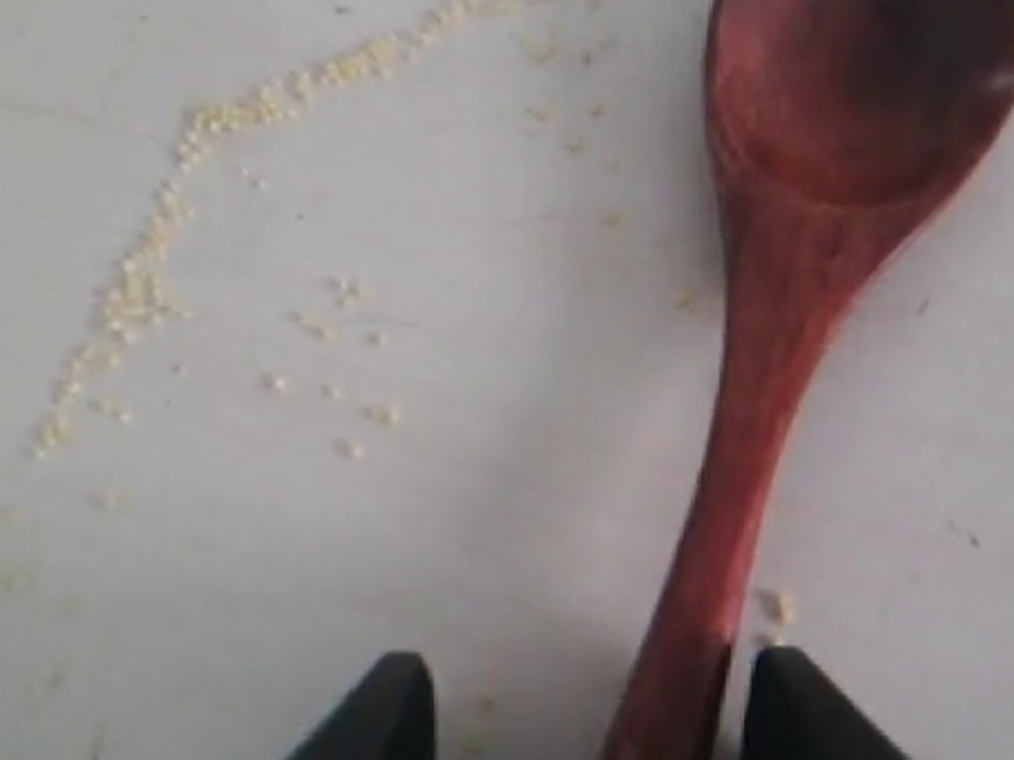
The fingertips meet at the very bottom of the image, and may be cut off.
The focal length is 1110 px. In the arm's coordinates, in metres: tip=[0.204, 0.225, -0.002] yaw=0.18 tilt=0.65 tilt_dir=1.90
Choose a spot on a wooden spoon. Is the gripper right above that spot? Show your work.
Wooden spoon: pixel (866, 66)
Going straight down, the gripper lands at: (596, 732)
Gap right in the picture ≈ 0.033 m
Gap up in the picture ≈ 0.086 m
Picture right, in the arm's axes = (cos(yaw), sin(yaw)) = (cos(0.18), sin(0.18)) = (0.984, 0.179)
Picture up, in the arm's axes = (-sin(yaw), cos(yaw)) = (-0.179, 0.984)
Move = gap right × picture right + gap up × picture up = 0.033 × (0.984, 0.179) + 0.086 × (-0.179, 0.984) = (0.017, 0.091) m
New position = tip + move = (0.204, 0.225) + (0.017, 0.091) = (0.221, 0.316) m
Length of the move = √(0.017² + 0.091²) = 0.093 m
Lined up (within 0.02 m)? 0.093 ≥ 0.02, so no
